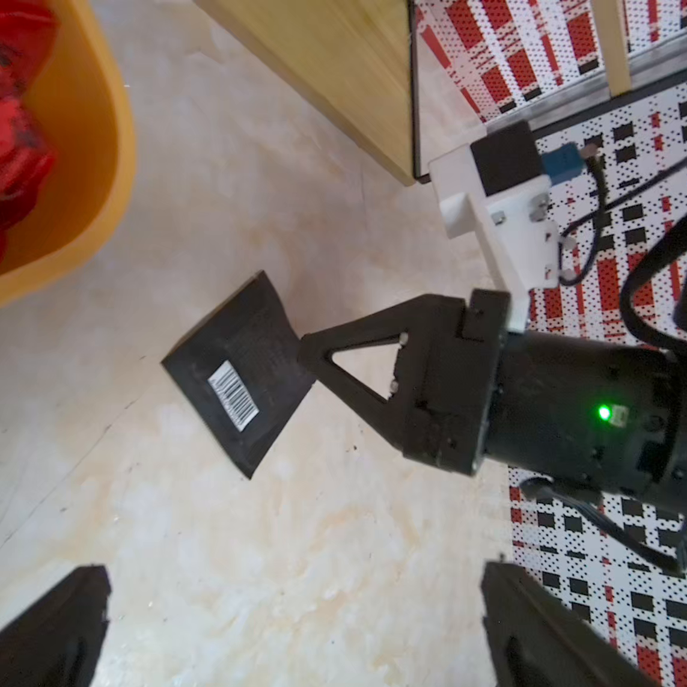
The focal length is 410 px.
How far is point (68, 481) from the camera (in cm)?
16.3
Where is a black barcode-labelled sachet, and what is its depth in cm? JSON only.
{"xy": [225, 381], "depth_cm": 22.2}
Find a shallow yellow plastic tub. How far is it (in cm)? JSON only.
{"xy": [77, 98], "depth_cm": 12.2}
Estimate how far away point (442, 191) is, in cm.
19.8
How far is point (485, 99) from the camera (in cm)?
59.4
